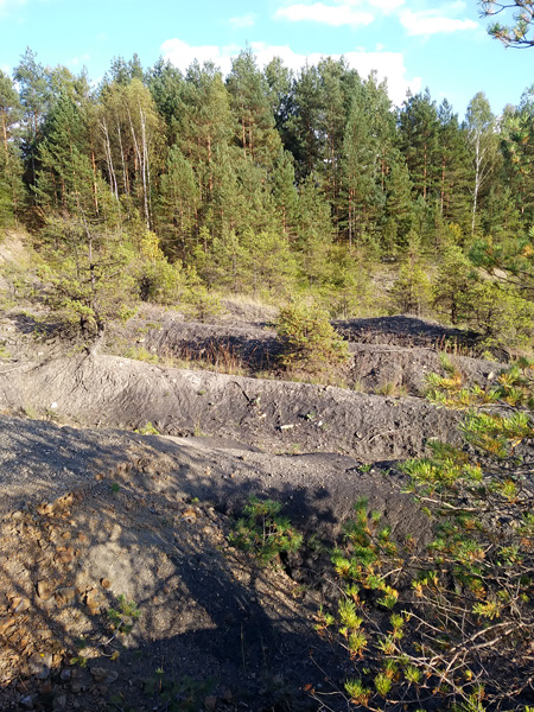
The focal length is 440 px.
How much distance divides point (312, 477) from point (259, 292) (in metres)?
14.6

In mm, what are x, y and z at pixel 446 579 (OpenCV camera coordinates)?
(1449, 1803, 3555)

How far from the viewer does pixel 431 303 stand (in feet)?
42.9

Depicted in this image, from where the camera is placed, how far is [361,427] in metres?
6.73

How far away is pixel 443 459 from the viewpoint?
2.19 m

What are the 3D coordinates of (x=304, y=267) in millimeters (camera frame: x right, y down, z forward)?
(1931, -4567, 22781)

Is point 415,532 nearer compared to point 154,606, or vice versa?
point 154,606

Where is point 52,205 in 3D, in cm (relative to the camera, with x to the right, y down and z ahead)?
(-1192, -836, 2455)

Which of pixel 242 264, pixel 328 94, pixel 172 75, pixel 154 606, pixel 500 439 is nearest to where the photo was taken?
pixel 500 439

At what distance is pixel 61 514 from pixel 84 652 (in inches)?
41.9

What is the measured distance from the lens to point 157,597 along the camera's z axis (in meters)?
3.13

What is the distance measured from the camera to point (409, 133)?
2852 centimetres

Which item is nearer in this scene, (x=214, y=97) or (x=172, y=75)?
(x=214, y=97)

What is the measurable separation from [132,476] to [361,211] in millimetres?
24987

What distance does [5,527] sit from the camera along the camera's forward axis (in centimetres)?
314

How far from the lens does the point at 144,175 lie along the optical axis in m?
24.6

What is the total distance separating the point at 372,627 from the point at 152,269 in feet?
45.6

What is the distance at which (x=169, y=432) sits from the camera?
6.83 meters

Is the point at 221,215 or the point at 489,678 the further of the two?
the point at 221,215

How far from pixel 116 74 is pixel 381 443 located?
41610 mm

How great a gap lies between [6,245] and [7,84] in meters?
11.9

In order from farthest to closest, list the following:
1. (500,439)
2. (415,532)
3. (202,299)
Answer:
(202,299), (415,532), (500,439)

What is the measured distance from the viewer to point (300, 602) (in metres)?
3.63
